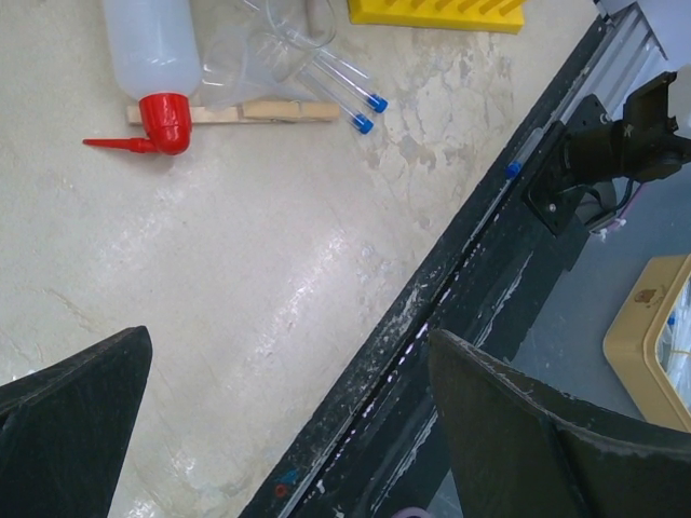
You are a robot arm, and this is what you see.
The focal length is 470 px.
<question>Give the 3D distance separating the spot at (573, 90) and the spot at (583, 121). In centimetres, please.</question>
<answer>4.6cm</answer>
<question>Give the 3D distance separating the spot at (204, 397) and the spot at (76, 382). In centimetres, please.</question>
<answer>26.7cm</answer>
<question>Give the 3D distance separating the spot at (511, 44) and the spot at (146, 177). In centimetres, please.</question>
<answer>45.2cm</answer>
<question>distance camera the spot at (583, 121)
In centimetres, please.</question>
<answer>60.2cm</answer>
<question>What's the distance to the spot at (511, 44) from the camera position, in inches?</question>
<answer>22.1in</answer>
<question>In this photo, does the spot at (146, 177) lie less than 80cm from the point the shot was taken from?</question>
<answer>yes</answer>
